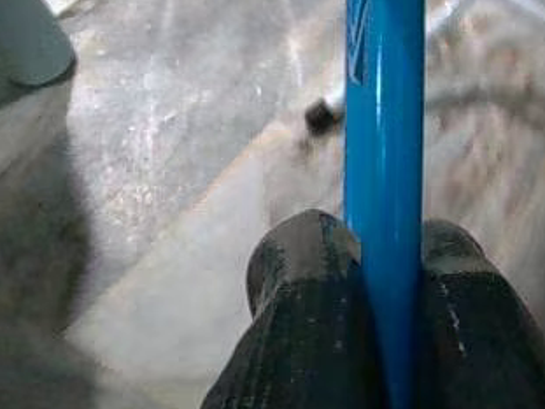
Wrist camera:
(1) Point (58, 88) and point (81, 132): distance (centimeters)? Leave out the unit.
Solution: 7.1
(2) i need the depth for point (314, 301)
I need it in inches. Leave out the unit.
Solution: 2.7
